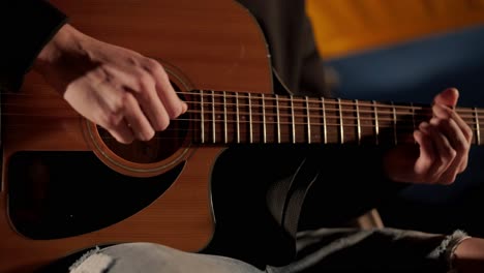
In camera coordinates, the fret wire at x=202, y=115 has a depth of 0.862 meters.
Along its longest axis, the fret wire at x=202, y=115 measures 0.055 meters.
